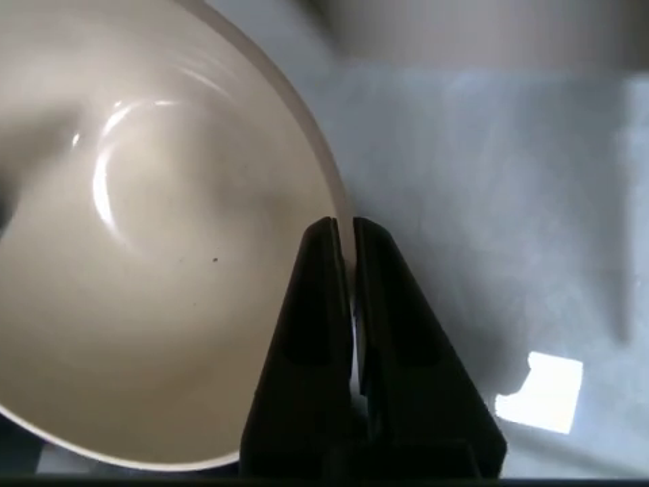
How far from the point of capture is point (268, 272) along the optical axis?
0.157 metres

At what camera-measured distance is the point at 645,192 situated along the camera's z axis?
2.028ft

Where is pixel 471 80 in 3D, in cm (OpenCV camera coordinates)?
(21.3, -23.7, 64.5)

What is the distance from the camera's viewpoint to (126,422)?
0.144 meters

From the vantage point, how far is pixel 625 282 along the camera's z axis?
2.115 ft

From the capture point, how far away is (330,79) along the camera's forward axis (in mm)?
692

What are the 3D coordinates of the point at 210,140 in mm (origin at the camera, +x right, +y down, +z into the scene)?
(-40, -36, 152)

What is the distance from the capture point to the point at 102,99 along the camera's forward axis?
14.9 centimetres

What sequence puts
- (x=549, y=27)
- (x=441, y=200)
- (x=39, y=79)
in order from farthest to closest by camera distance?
(x=441, y=200), (x=549, y=27), (x=39, y=79)

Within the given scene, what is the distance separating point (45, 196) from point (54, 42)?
0.190ft

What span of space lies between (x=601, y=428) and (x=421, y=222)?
42.3cm

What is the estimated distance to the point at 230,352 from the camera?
6.10 inches

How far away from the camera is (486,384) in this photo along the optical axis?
0.722 metres

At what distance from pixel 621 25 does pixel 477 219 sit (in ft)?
0.963

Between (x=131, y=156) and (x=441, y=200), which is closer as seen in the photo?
(x=131, y=156)

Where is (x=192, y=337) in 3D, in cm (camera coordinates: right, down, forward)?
(-4.9, 3.5, 16.3)

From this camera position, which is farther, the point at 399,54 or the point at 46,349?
the point at 399,54

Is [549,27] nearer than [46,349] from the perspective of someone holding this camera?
No

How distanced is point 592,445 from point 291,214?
0.774 m

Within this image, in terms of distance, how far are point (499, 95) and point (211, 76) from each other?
60.5cm

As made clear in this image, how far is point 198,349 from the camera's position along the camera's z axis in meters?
0.160

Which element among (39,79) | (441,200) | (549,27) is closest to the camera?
(39,79)

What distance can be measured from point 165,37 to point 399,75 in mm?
598
